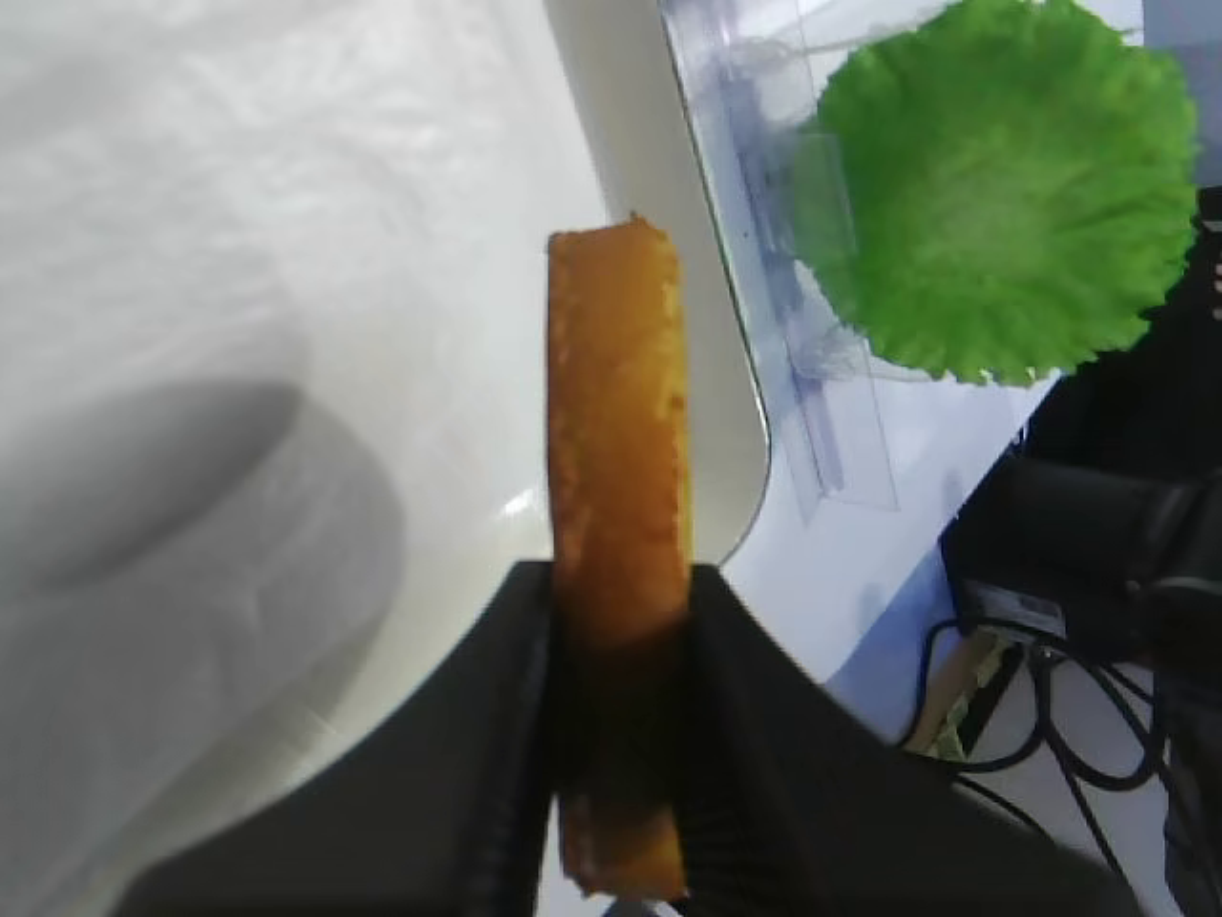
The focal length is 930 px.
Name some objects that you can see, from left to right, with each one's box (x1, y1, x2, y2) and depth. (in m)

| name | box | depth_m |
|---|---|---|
| white plastic tray | [0, 0, 768, 917] | 0.194 |
| clear plastic holder | [661, 0, 907, 516] | 0.293 |
| green leaf-shaped object | [790, 0, 1197, 384] | 0.277 |

